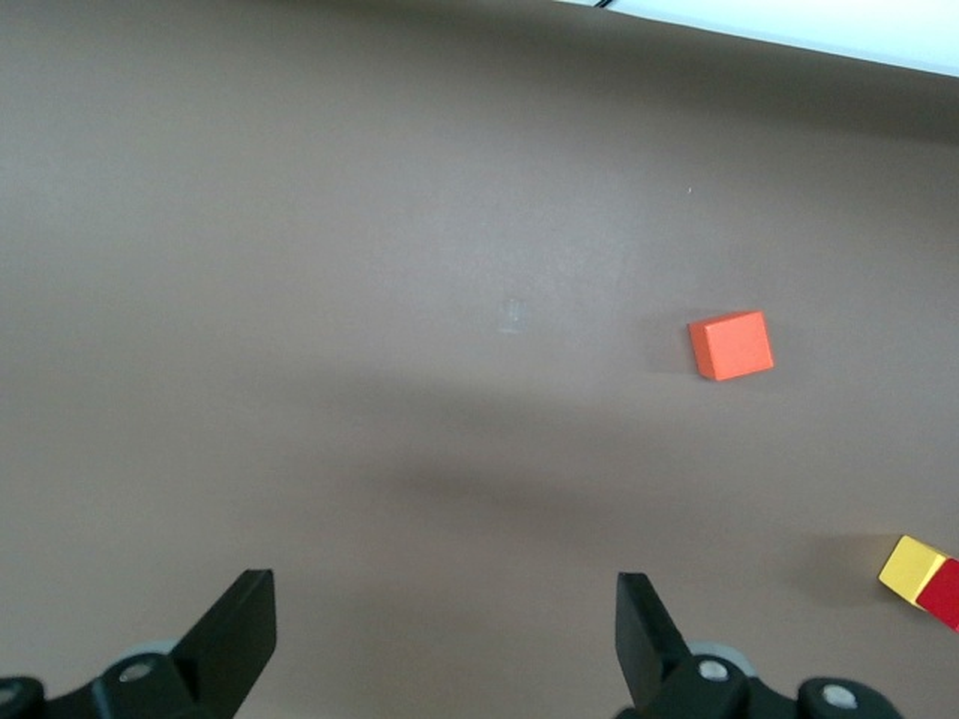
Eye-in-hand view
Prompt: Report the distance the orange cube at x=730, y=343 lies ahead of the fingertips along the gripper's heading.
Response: 329 mm

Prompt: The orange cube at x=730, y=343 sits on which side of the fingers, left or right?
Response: Right

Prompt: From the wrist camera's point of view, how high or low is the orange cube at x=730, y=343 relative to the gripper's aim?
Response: Up by 52 mm

